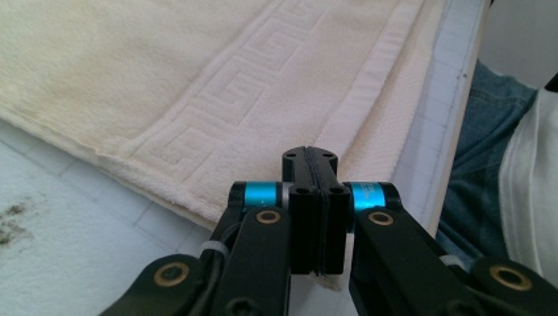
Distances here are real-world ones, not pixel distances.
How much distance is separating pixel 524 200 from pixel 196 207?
0.226 m

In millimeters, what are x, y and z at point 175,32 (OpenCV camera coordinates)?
(-72, -87, 197)

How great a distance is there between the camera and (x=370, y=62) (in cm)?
19.9

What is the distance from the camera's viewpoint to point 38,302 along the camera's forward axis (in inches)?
4.35

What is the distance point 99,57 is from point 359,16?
19.0cm

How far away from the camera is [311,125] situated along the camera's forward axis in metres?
0.166

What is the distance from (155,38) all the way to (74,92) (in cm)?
6.2

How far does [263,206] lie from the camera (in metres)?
0.085

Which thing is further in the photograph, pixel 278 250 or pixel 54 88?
pixel 54 88

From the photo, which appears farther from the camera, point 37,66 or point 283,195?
point 37,66

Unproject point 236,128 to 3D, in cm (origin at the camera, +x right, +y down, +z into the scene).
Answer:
(-2.4, -1.7, 16.0)

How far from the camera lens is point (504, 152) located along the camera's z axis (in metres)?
0.248

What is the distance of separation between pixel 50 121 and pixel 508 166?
31.9cm

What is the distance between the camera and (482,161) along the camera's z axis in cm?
26.7

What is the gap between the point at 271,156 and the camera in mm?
153

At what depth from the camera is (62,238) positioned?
12.3 centimetres

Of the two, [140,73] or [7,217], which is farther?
[140,73]

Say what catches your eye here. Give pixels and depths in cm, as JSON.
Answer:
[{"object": "towel", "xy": [198, 79], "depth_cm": 17.6}]
